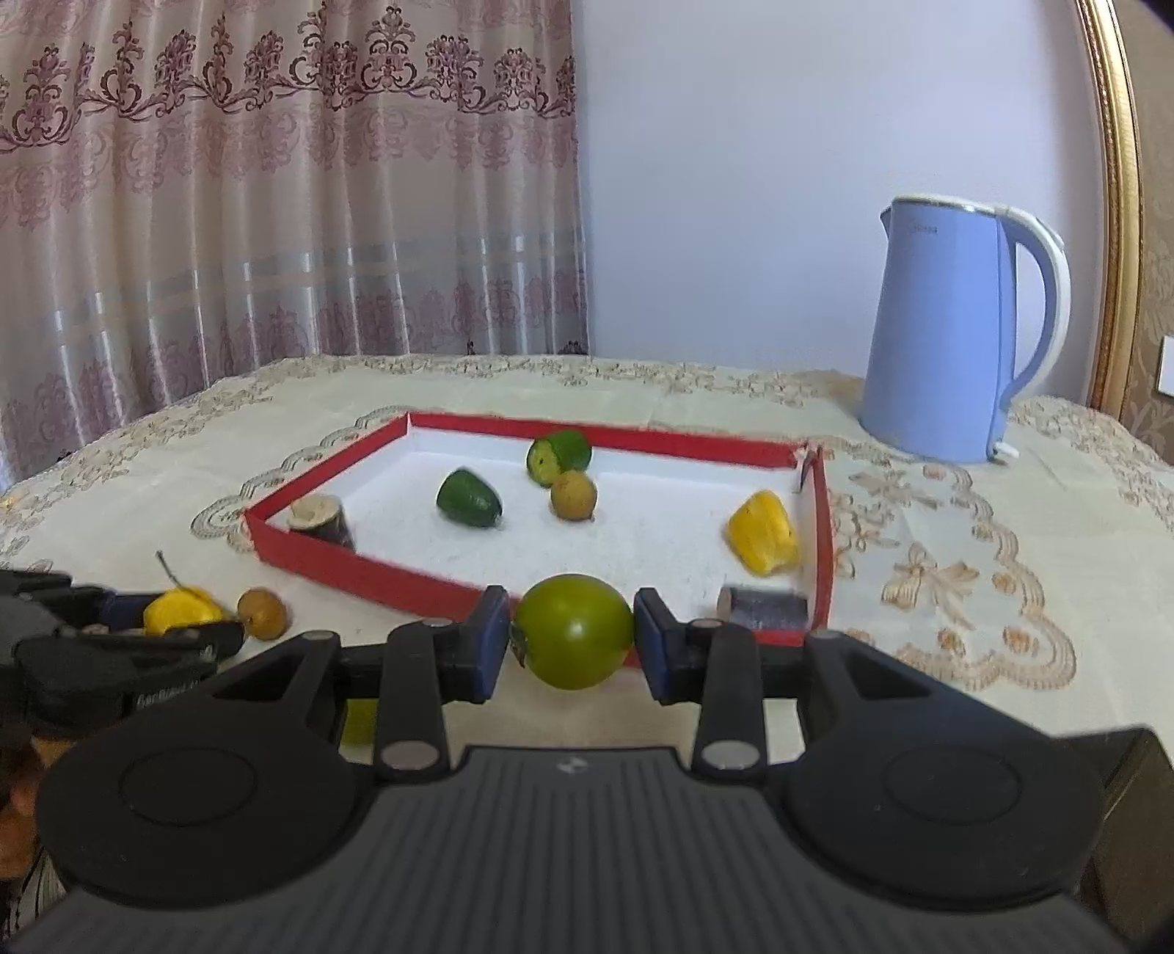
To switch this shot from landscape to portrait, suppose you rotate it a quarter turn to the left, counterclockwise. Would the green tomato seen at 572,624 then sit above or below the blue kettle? Below.
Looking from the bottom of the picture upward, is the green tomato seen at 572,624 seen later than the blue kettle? No.
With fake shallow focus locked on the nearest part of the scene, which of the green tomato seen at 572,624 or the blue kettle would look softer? The blue kettle.
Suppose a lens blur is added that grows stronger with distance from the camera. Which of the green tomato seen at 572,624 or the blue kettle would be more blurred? The blue kettle.
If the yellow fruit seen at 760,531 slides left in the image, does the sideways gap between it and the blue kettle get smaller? No.
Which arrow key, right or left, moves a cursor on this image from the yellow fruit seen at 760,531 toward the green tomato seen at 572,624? Left.
